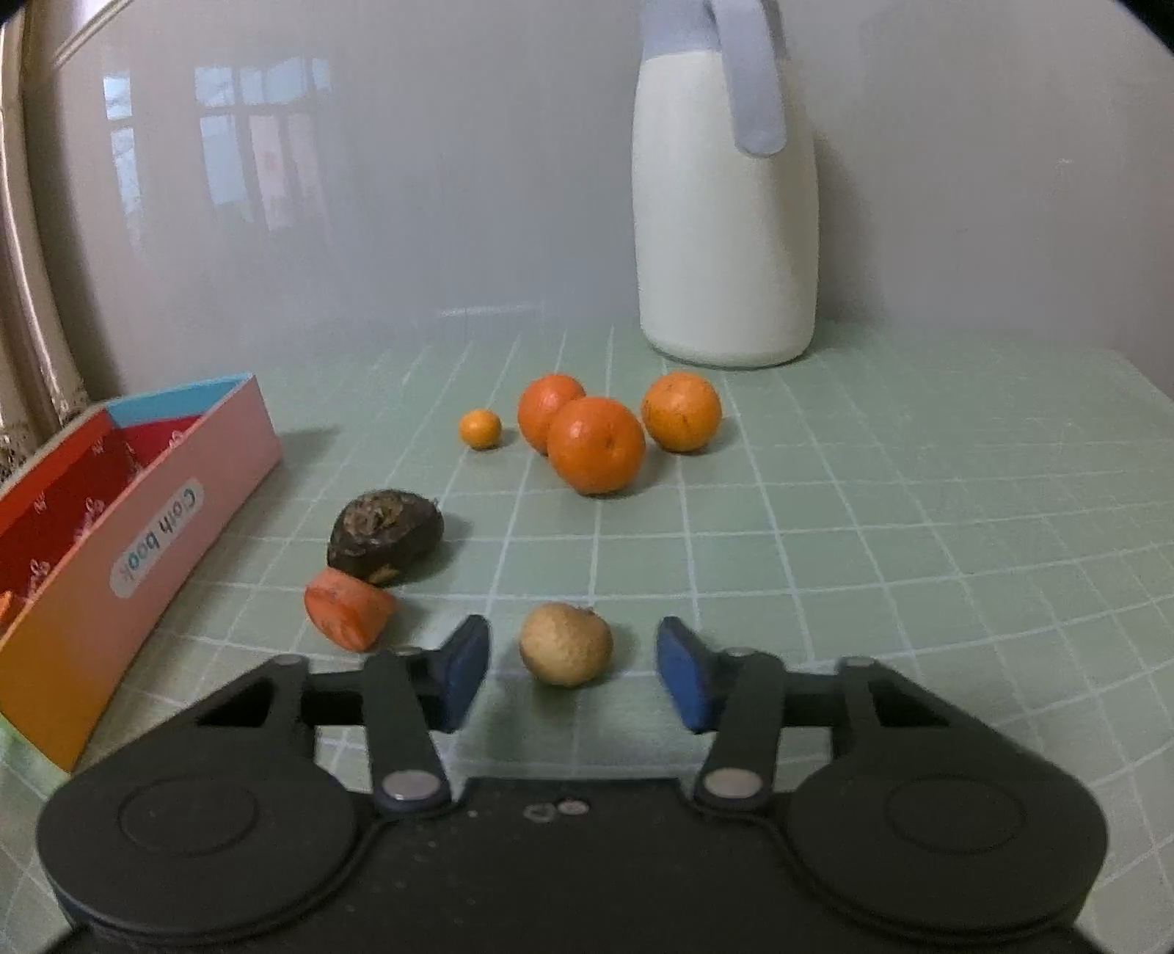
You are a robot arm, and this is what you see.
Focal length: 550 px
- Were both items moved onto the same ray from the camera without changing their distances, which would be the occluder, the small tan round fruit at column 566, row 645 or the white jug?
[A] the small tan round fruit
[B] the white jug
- [A] the small tan round fruit
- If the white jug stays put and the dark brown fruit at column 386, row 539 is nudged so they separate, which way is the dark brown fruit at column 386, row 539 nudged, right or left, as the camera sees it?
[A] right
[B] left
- [B] left
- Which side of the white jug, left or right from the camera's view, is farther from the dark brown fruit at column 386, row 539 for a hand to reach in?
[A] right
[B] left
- [A] right
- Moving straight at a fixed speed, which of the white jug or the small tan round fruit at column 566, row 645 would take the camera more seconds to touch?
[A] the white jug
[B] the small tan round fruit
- [A] the white jug
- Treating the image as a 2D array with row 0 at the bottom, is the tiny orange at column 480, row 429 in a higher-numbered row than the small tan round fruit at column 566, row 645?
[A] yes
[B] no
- [A] yes
